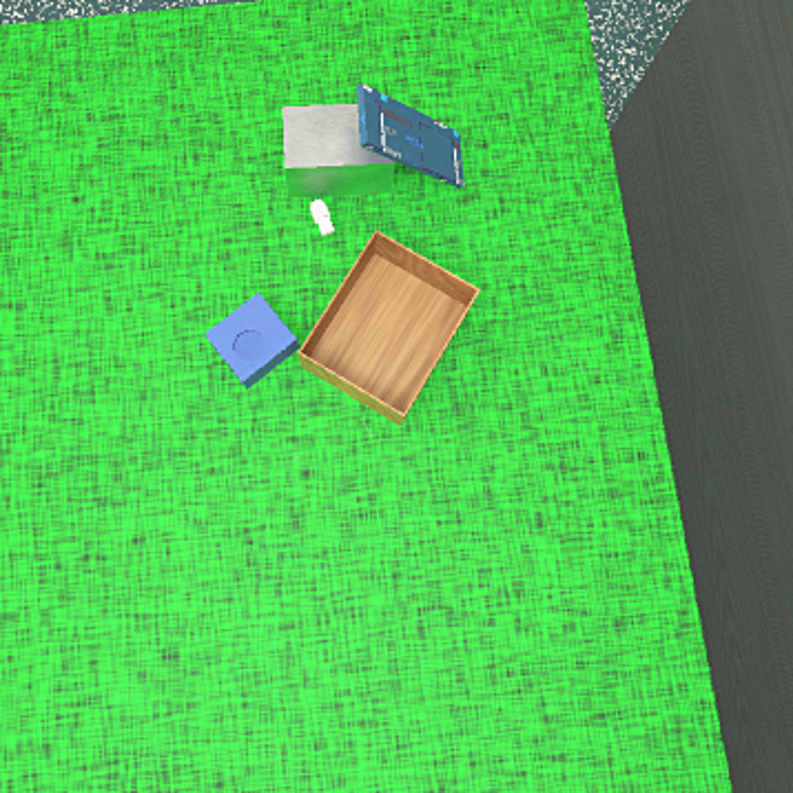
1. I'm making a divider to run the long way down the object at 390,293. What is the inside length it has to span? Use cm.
12.6
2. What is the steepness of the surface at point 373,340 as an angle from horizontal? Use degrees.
0
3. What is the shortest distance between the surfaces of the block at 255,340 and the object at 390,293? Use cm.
1.0
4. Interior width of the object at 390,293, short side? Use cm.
10.2
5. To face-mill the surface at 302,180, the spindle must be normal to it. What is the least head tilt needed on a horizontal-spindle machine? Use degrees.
0
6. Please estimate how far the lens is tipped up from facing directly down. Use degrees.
10
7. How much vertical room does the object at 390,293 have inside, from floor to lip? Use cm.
5.7
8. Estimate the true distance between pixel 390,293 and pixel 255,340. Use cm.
13.6
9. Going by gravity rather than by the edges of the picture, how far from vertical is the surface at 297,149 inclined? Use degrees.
90
